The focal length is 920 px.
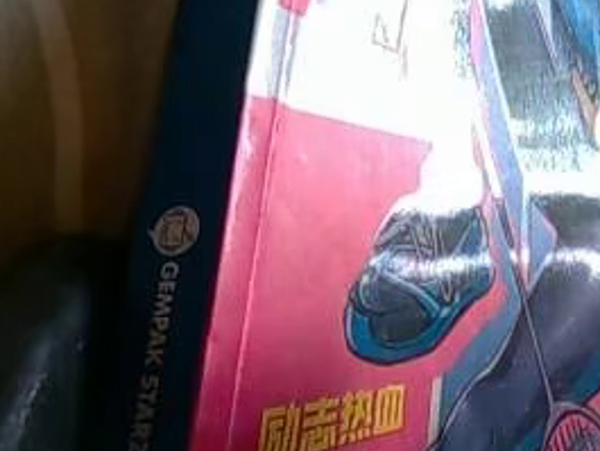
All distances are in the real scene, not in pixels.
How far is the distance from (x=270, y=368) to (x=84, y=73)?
0.036 m

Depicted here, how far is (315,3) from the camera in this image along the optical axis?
0.104 metres

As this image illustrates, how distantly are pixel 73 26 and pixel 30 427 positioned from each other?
0.146 feet

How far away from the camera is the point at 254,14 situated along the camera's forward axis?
0.097 metres

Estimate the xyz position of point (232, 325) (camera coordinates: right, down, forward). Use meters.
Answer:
(-0.007, 0.010, 0.087)

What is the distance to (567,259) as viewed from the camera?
0.139 m

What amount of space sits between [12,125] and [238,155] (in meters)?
0.022

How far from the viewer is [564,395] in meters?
0.133

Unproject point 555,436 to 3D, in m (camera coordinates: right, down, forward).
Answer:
(0.037, 0.030, 0.131)

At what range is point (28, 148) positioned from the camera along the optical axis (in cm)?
9.1

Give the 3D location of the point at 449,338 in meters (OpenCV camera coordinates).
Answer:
(0.018, 0.014, 0.114)

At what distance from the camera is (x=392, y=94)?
4.35 inches

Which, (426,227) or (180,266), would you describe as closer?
(180,266)

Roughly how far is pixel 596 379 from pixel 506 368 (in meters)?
0.026

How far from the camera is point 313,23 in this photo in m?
0.103

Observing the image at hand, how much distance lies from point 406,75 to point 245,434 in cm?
5.0

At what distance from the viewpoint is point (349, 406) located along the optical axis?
0.098 meters

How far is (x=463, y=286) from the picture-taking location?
0.383 feet

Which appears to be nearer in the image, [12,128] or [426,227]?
[12,128]

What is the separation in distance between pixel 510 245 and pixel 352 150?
0.035 m
